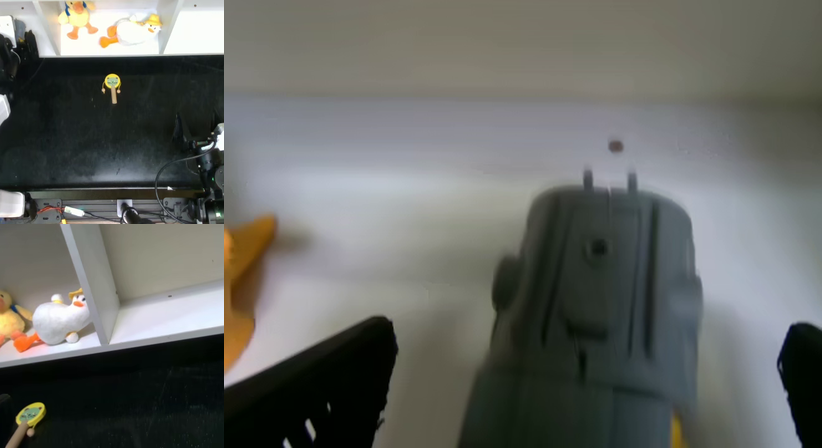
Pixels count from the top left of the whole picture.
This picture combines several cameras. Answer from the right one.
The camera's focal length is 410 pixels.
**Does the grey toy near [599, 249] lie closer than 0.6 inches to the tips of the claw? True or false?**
false

